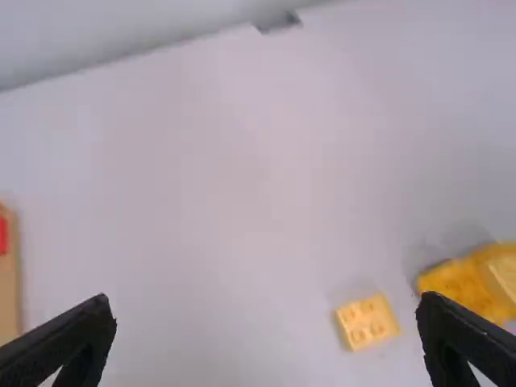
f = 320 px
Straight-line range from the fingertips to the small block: 17.8 centimeters.
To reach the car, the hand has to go right.
